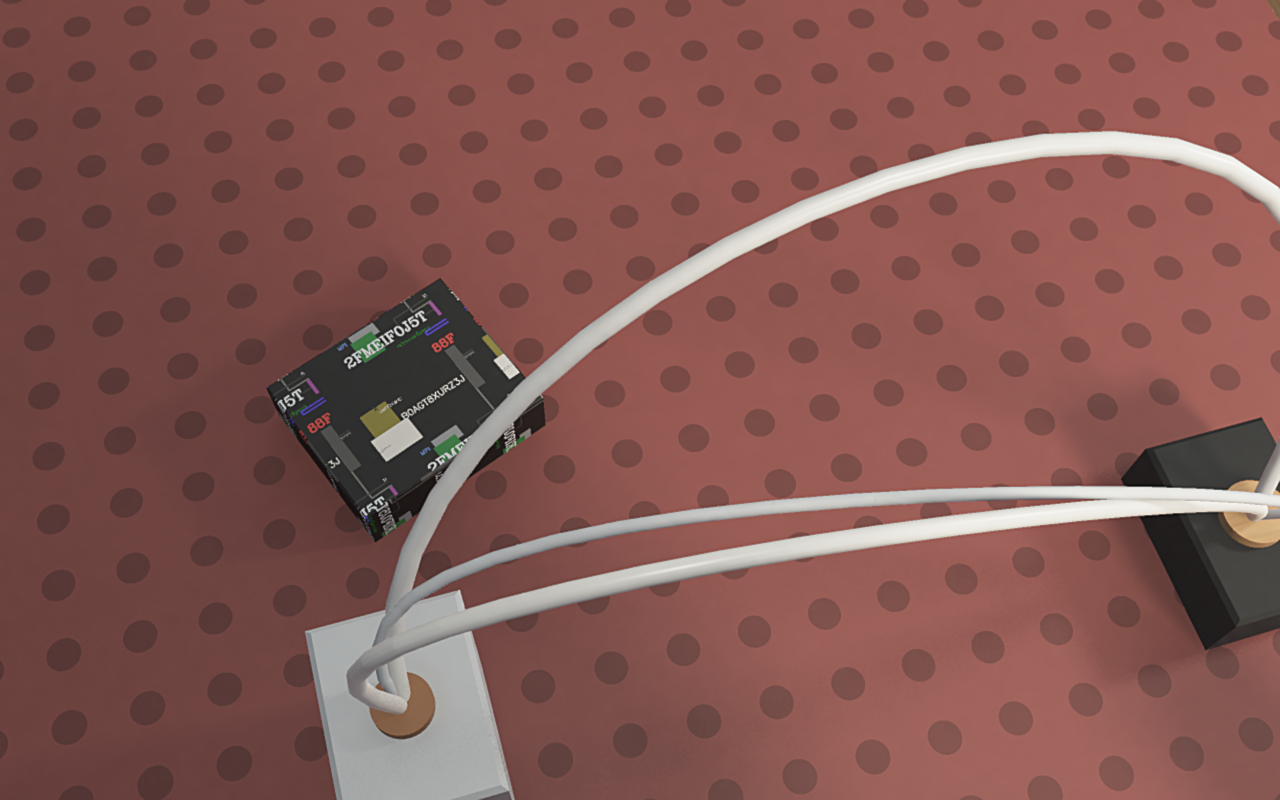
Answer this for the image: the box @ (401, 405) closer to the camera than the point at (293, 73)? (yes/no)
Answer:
Yes
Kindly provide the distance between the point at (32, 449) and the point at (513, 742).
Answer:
0.243 meters
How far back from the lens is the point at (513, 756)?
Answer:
0.528 meters
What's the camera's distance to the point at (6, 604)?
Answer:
0.552 meters
